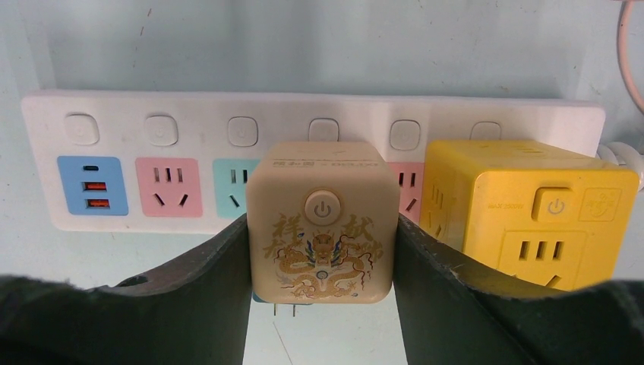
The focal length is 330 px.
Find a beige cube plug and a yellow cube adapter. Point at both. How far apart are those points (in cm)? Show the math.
Beige cube plug: at (323, 220), depth ≈ 11.7 cm
Yellow cube adapter: at (524, 205), depth ≈ 11.7 cm
Difference in the image plane ≈ 7.3 cm
Depth difference = 11.7 - 11.7 = 0.0 cm
Distance = sqrt(difference in the image plane^2 + depth difference^2) = sqrt(7.3^2 + 0.0^2) = 7.3 cm
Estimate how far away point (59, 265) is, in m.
0.225
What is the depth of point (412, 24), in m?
0.181
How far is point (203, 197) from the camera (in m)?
0.178
